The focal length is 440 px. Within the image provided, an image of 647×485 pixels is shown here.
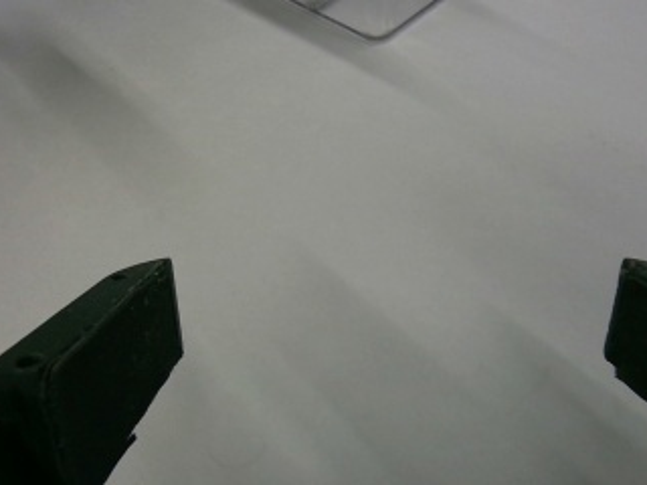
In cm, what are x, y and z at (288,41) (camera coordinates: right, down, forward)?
(-1.6, -9.6, 21.0)

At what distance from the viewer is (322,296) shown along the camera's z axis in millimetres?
139

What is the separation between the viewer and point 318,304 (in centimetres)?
13.8

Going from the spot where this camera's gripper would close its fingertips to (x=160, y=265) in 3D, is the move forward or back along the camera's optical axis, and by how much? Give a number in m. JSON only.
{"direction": "back", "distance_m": 0.027}

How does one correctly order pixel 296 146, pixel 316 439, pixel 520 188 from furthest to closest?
pixel 296 146 > pixel 520 188 > pixel 316 439

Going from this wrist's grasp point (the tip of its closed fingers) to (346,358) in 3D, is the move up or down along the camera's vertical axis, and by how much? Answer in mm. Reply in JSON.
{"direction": "down", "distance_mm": 27}

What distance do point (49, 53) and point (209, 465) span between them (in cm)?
22.7

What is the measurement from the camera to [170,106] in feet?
0.651

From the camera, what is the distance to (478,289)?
0.131 metres

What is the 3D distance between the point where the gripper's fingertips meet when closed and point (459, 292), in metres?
0.034

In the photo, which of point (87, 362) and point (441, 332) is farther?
point (441, 332)

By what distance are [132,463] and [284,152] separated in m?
0.114

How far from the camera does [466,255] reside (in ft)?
0.452

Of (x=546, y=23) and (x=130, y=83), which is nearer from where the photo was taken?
(x=546, y=23)

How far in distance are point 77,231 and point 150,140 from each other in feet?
0.156

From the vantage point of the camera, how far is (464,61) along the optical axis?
0.184 meters

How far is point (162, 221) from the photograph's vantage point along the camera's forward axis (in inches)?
6.49

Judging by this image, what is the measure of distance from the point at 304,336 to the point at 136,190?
92 millimetres

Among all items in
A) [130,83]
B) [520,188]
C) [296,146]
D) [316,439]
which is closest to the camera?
[316,439]

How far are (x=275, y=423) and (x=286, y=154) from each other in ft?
0.322

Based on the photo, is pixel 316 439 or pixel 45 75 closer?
pixel 316 439

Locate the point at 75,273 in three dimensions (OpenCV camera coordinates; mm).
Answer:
(-86, 11, 159)

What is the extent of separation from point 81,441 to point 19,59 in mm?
247

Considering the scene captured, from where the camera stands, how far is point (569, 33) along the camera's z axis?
0.601ft

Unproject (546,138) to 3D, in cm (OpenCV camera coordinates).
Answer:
(8.2, -3.8, 15.6)

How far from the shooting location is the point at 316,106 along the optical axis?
0.604ft

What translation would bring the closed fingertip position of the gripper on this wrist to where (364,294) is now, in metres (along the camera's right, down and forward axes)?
(-0.003, 0.010, 0.025)
